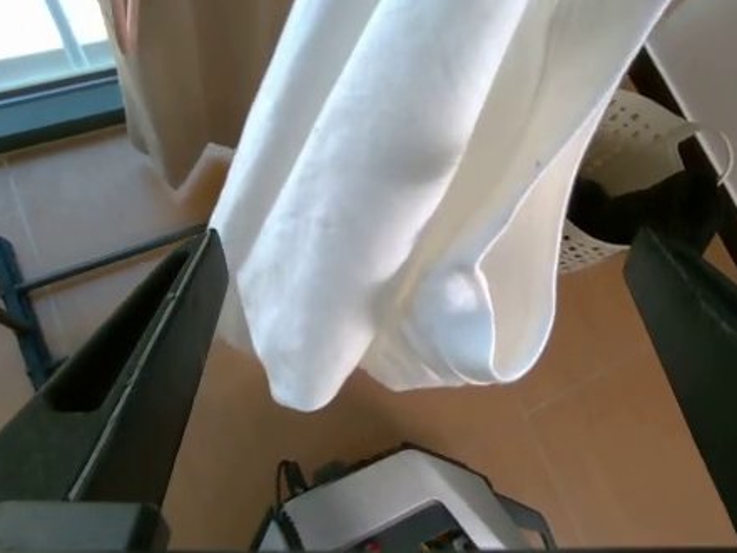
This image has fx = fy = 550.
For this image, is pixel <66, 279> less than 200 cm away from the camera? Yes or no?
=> Yes
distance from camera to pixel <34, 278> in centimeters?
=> 105.5 cm
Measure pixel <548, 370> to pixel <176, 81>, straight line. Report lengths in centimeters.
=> 99.2 cm
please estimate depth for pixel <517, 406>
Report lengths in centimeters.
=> 123.0 cm
